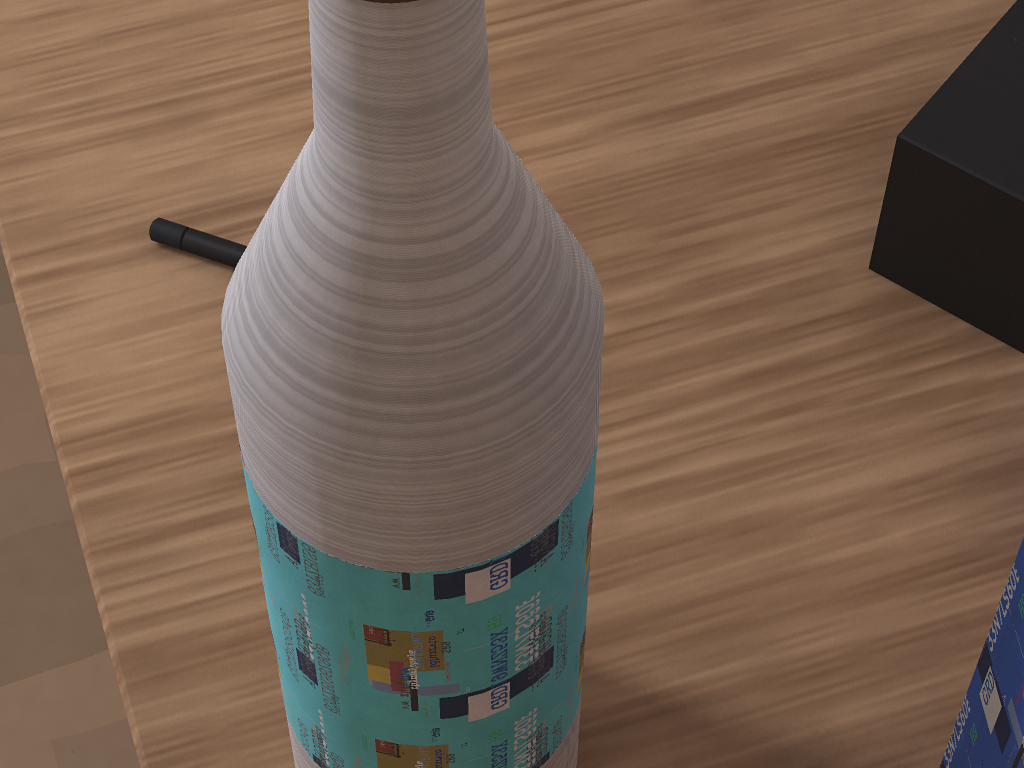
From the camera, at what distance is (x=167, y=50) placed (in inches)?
28.73

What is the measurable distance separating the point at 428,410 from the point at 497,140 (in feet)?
0.17

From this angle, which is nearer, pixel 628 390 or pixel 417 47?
pixel 417 47

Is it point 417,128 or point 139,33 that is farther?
point 139,33

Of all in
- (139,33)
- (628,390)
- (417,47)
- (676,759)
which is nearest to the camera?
(417,47)

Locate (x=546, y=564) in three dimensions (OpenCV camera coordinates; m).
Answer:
(0.007, 0.038, 0.452)

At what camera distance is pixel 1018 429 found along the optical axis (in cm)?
63.8

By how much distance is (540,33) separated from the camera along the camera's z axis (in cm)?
73.5

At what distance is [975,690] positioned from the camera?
17.77 inches

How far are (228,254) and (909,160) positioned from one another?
209 millimetres

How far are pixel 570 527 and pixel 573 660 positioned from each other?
66mm

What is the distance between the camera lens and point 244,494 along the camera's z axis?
2.044 feet

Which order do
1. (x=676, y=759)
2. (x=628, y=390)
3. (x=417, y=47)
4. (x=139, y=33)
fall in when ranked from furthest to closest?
(x=139, y=33), (x=628, y=390), (x=676, y=759), (x=417, y=47)

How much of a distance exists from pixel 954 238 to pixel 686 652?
151mm

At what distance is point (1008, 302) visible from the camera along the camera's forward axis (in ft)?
2.11

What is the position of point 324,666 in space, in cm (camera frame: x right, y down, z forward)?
(-4.2, 6.3, 47.8)

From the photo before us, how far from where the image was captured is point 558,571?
459 mm

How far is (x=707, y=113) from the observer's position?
0.71 meters

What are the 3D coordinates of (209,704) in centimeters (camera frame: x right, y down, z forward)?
(-8.2, 8.7, 58.3)

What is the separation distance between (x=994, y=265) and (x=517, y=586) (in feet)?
0.81

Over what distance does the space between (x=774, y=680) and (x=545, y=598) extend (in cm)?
14.5

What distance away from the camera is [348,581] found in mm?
440

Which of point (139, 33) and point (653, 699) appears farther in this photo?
point (139, 33)
